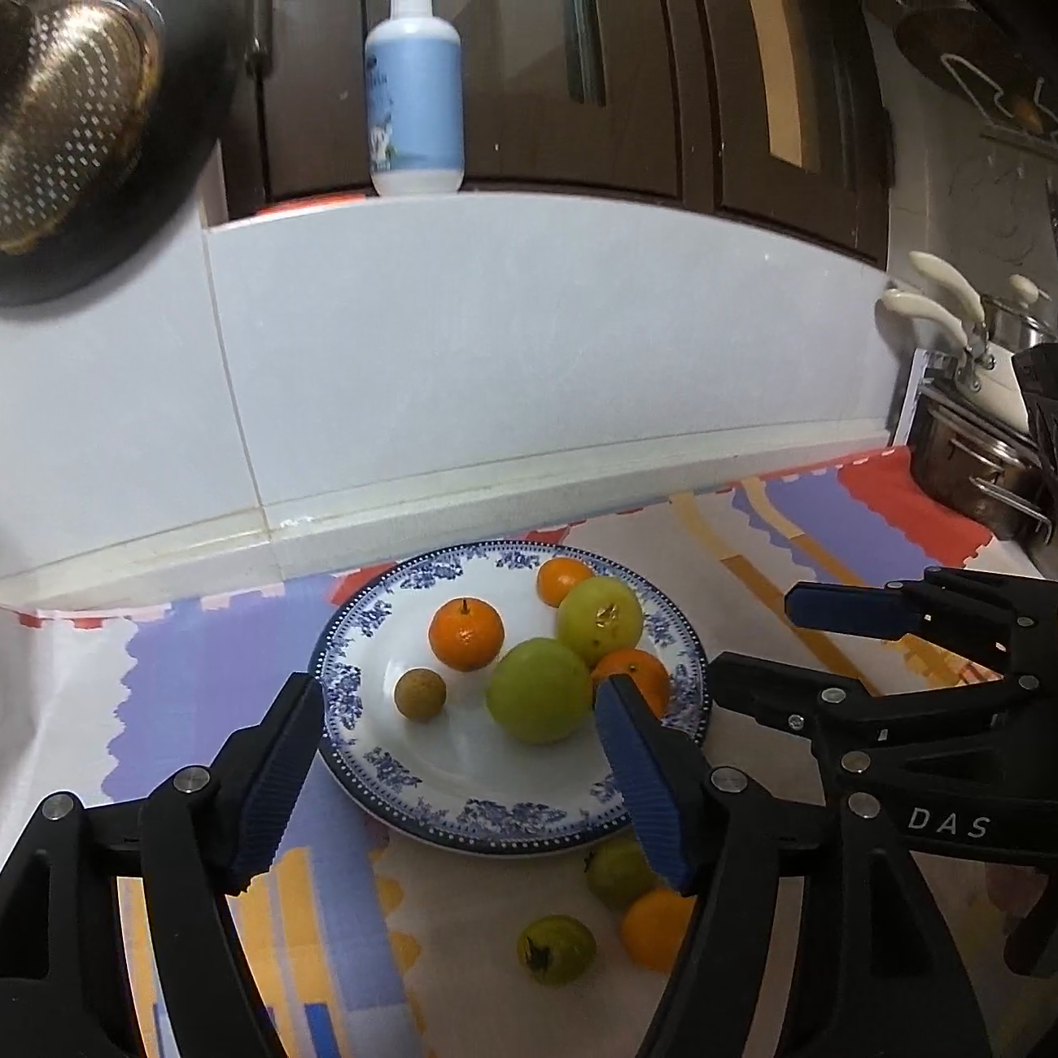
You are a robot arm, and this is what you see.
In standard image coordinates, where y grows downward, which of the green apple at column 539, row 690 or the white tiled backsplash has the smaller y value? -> the white tiled backsplash
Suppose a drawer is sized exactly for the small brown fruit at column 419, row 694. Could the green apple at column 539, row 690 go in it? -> no
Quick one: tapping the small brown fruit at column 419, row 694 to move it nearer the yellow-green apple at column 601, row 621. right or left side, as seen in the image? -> left
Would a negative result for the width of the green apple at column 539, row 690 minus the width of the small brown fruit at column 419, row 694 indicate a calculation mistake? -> yes
